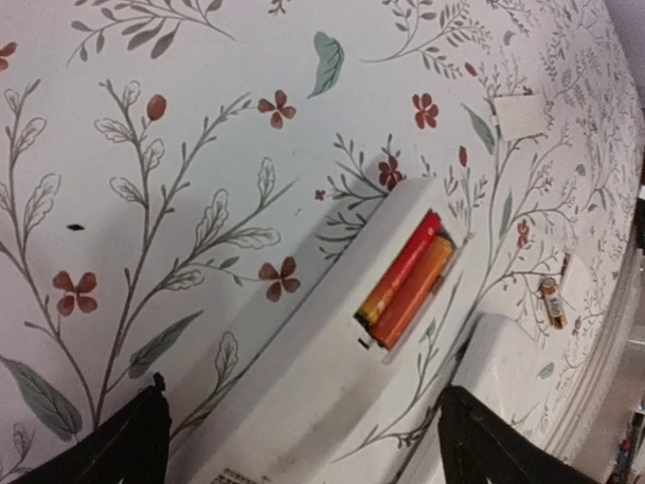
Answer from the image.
Input: My fingers need to get to the orange battery located at column 398, row 315. Left or right, up or down, forward or back, by how much each?
1: right by 2.9 centimeters, up by 1.5 centimeters and forward by 2.4 centimeters
2: left by 2.9 centimeters, up by 1.5 centimeters and forward by 2.4 centimeters
Output: 1
